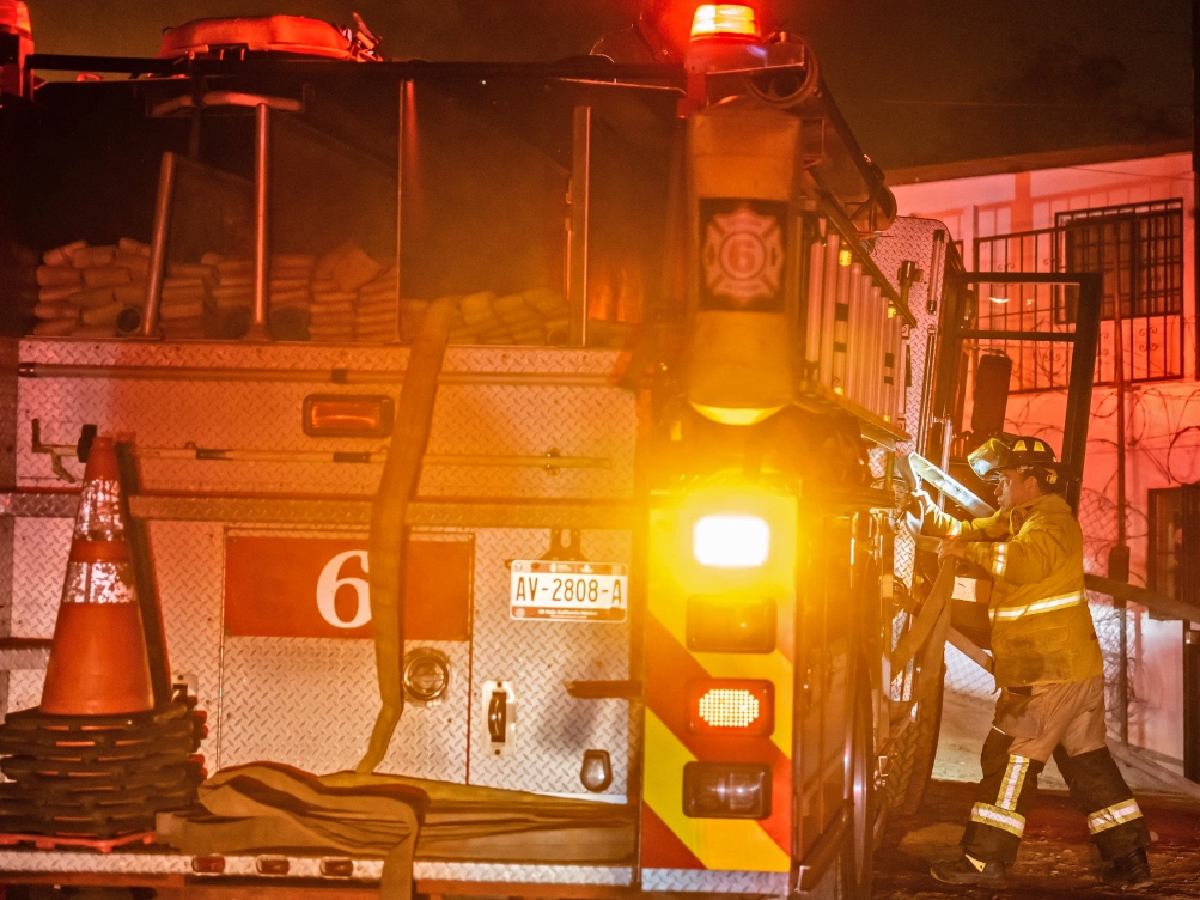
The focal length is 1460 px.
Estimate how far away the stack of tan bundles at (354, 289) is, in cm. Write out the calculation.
Edges: (349, 241), (349, 342)
Actual span ≈ 33.8 cm
Apparent span = 342 - 241 = 101 px
Distance from the camera = focal length * actual span / apparent span = 1460 * 33.8 / 101 = 488.6 cm
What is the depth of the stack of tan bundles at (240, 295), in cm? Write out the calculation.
Edges: (200, 261), (315, 261)
Actual span ≈ 38.3 cm
Apparent span = 315 - 200 = 115 px
Distance from the camera = focal length * actual span / apparent span = 1460 * 38.3 / 115 = 486.2 cm
